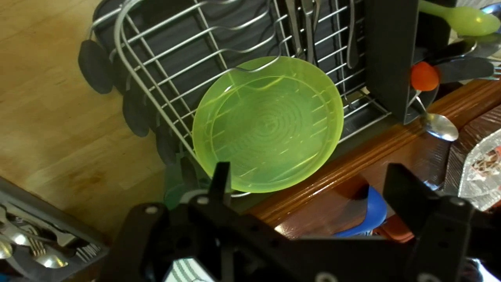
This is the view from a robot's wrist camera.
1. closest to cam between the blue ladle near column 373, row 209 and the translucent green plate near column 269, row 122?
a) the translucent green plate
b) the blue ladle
a) the translucent green plate
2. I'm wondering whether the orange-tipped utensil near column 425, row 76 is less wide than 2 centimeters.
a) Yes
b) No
b) No
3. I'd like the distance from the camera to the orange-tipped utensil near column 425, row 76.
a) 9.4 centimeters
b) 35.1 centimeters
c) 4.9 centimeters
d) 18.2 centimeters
b) 35.1 centimeters
